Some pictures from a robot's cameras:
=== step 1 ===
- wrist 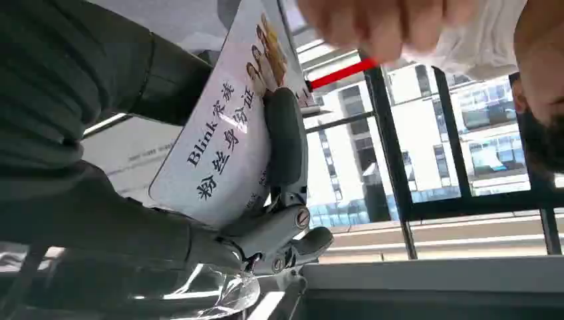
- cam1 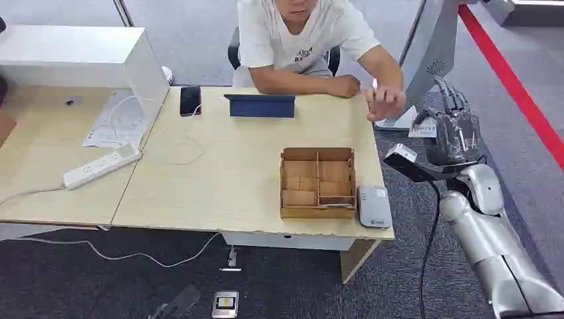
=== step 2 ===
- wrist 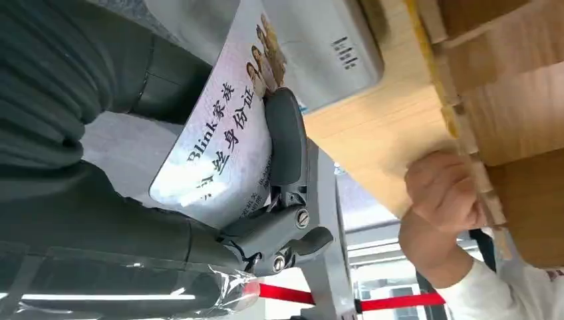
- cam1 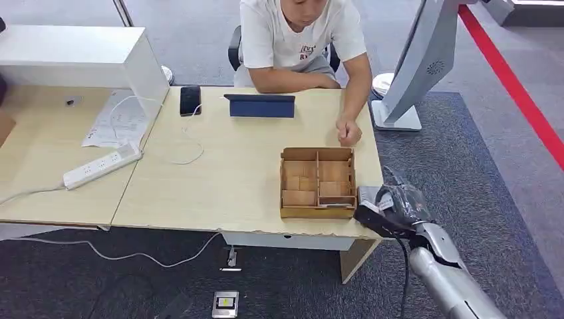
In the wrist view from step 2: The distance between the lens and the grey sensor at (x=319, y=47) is 16 centimeters.
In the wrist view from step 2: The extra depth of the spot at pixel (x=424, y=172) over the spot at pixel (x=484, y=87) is 17 centimeters.
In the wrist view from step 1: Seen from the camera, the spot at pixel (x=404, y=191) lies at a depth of 317 centimeters.
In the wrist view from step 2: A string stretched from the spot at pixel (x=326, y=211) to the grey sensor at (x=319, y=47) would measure 121 centimeters.
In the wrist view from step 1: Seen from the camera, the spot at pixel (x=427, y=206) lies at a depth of 305 centimeters.
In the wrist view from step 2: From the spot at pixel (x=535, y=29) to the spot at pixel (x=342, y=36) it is 8 centimeters.
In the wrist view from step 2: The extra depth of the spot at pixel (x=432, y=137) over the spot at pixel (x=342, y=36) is 14 centimeters.
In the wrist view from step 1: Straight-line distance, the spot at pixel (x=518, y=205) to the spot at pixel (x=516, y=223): 35 centimeters.
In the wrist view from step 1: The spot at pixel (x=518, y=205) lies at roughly 258 centimeters from the camera.
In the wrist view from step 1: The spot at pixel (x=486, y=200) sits 273 centimeters from the camera.
